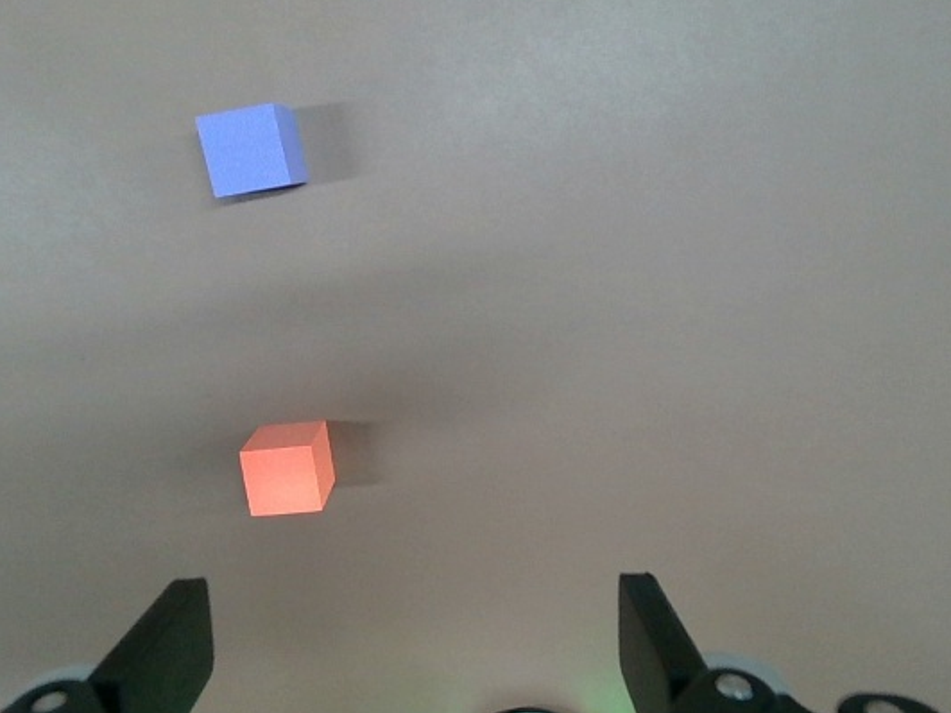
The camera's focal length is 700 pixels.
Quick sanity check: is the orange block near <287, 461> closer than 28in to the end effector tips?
yes
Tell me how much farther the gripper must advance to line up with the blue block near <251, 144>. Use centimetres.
36.9cm
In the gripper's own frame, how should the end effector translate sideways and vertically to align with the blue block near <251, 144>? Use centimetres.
left by 14.0cm and up by 15.9cm
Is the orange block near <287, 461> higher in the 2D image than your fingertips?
yes
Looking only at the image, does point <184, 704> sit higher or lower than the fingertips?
lower
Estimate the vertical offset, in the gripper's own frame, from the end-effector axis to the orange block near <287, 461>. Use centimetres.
down by 9.4cm
